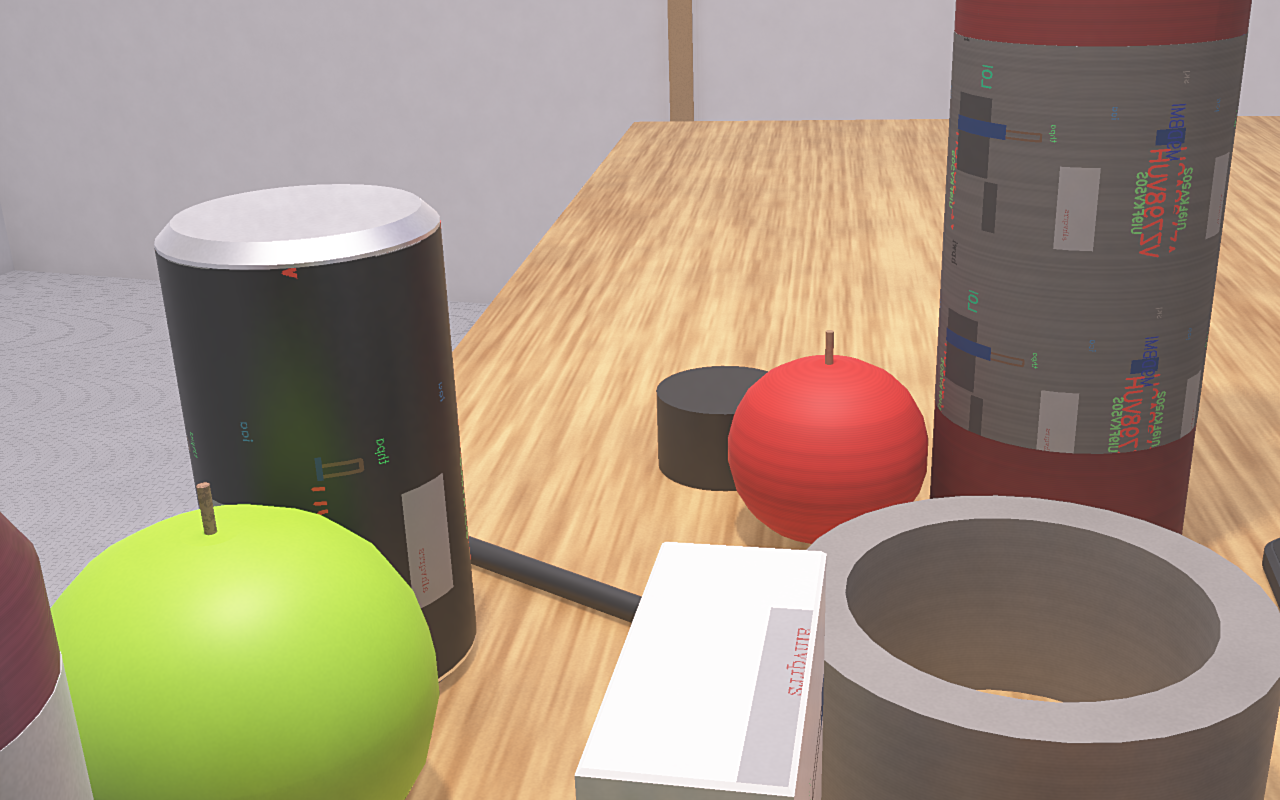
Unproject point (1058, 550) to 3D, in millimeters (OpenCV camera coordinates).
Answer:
(99, 36, 315)

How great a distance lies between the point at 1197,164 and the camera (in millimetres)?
344

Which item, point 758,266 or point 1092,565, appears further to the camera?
point 758,266

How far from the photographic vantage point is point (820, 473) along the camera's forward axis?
0.378m

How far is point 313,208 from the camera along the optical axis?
1.036 feet

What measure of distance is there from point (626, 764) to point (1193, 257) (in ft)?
0.811

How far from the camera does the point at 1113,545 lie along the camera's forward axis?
0.306m

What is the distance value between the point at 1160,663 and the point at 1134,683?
0.038 ft

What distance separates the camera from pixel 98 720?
0.237 m

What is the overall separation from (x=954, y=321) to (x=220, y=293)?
0.205 metres

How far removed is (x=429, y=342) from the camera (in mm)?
313

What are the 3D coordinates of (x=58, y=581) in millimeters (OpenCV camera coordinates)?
(-814, 254, 1861)

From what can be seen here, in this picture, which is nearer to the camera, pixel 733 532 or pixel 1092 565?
pixel 1092 565

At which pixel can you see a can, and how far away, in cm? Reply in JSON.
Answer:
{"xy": [327, 374], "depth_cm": 29.6}

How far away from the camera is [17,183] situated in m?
3.325

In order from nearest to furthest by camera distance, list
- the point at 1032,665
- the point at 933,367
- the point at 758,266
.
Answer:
the point at 1032,665 → the point at 933,367 → the point at 758,266

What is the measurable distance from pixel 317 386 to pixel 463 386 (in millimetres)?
251

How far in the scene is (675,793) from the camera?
17.5 cm
